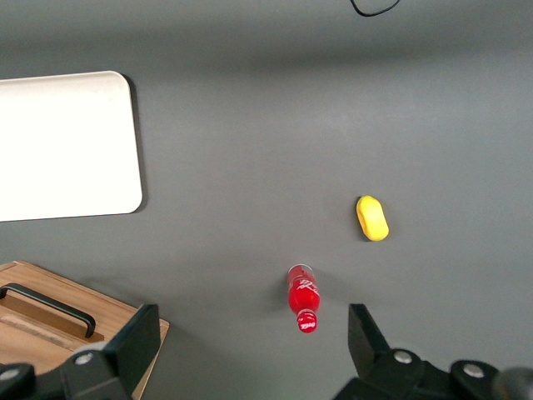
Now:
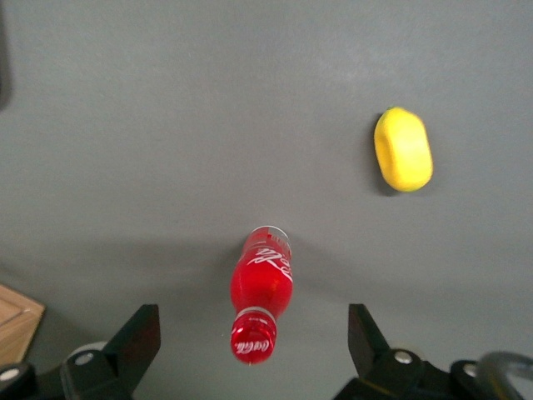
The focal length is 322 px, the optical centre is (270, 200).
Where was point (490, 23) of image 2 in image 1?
[413, 144]
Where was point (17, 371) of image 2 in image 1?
on the gripper
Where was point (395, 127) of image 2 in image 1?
[366, 208]
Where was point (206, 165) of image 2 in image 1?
[262, 233]
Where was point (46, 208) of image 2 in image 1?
[171, 265]
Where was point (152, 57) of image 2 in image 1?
[229, 176]
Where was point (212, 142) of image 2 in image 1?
[265, 220]
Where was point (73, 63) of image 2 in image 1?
[184, 183]
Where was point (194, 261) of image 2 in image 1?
[259, 288]
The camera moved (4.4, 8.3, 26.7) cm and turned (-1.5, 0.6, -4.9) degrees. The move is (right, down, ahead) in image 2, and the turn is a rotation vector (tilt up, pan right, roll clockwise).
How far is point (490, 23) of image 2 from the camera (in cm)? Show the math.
Same point in image 1: (413, 144)
Lens distortion: small
Corrected for the turn = (413, 144) rotated by (1.5, -0.6, 4.9) degrees = (414, 148)
Parallax in y = 148 - 23 = 125 px
Pixels from centre = 148 - 200 = -52 px
Depth = (focal length * move down - pixels from centre * move ahead) / parallax = (322 * 8.3 - (-52) * 26.7) / 125 = (2672.6 - (-1388.4)) / 125 = 4061 / 125 = 32.5 cm
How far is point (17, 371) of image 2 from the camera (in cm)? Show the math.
Same point in image 1: it moves with the camera, so can't triangulate
Depth ~ 9.2 cm
